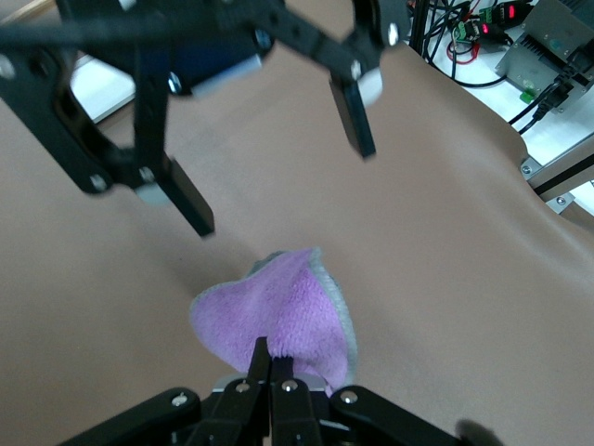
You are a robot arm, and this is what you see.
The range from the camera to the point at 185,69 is 14.5 centimeters.
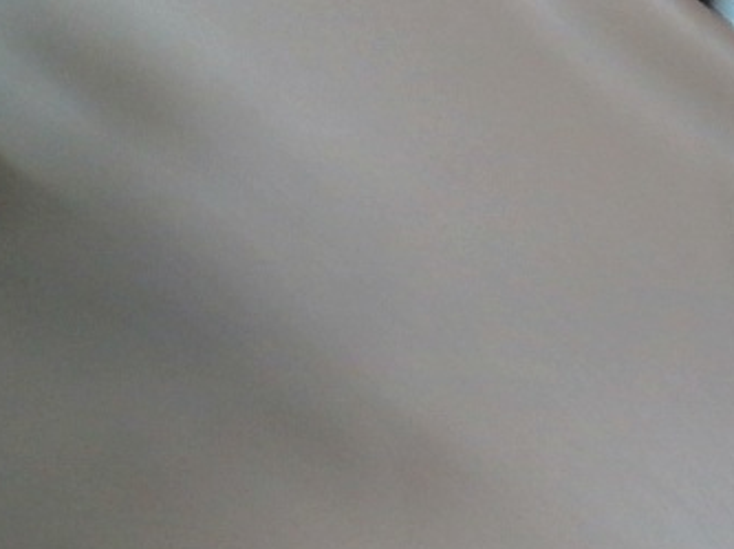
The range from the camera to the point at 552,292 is 44.3 centimeters.
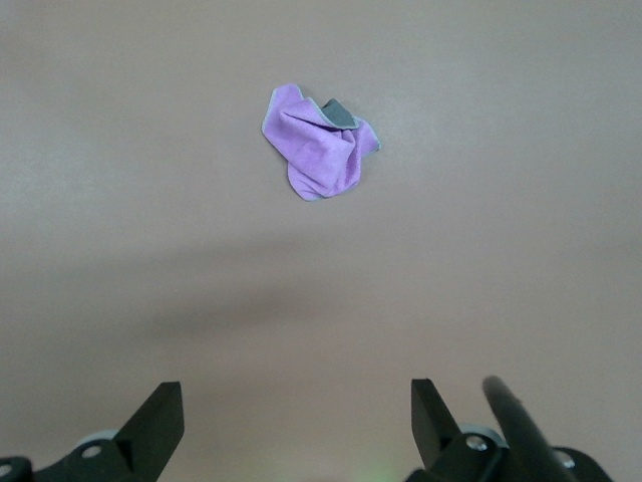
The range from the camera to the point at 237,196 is 59.7 centimeters.
